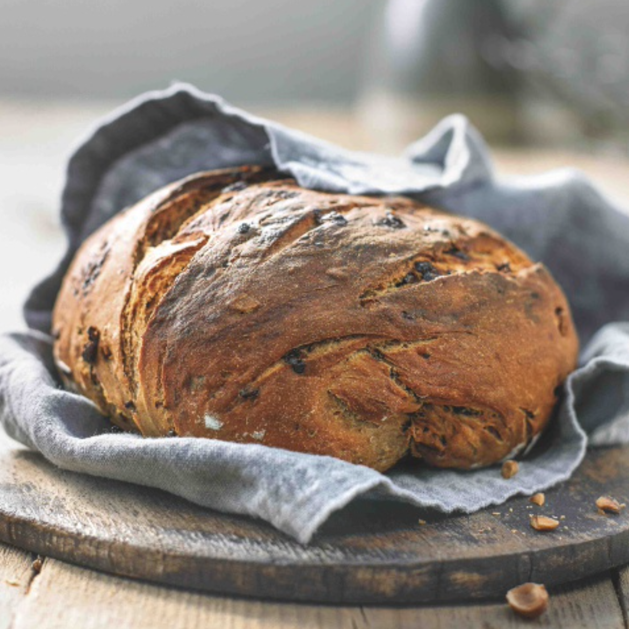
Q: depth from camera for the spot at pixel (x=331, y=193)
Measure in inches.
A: 23.7 in
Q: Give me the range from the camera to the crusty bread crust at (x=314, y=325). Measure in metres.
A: 0.537 m
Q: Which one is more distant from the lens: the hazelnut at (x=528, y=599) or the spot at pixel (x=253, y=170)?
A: the spot at pixel (x=253, y=170)
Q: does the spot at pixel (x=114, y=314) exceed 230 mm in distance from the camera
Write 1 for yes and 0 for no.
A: 1
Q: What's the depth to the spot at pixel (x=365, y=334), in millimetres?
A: 543 mm
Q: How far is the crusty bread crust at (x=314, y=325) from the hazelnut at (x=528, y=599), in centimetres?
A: 13.2 cm
